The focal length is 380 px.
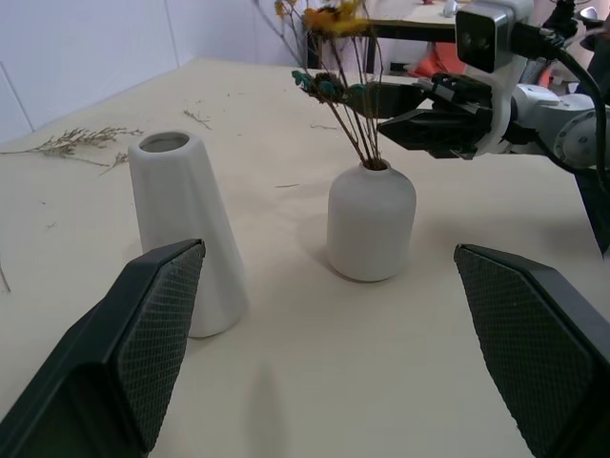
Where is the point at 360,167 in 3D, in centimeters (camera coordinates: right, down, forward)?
(4.4, -4.8, 29.2)

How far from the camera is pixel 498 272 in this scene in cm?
8.3

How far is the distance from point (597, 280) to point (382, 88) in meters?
0.247

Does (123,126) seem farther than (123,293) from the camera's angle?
Yes

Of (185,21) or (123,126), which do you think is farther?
(185,21)

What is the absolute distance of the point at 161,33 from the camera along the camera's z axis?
2.638ft

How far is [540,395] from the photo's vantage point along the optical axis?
2.66 inches

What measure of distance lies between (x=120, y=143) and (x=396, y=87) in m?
0.435

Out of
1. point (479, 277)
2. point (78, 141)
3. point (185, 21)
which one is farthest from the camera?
point (185, 21)

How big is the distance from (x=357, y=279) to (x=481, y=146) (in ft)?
0.473

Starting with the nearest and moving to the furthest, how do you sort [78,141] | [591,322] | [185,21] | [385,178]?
1. [591,322]
2. [385,178]
3. [78,141]
4. [185,21]

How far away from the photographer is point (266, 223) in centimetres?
39.5

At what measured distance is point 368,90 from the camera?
252 millimetres

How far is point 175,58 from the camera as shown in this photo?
855 millimetres

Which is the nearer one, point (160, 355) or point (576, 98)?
point (160, 355)

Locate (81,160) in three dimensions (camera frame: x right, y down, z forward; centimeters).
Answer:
(-30.5, -9.5, 51.5)

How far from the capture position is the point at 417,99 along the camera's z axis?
301 millimetres

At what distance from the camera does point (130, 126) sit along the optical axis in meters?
0.617

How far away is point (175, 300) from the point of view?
0.082m

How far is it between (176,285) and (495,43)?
263 millimetres

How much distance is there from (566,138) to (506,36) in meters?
0.114

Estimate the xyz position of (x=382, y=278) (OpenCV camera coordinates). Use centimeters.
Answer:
(6.6, 4.1, 31.7)

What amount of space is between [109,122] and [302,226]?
1.453ft
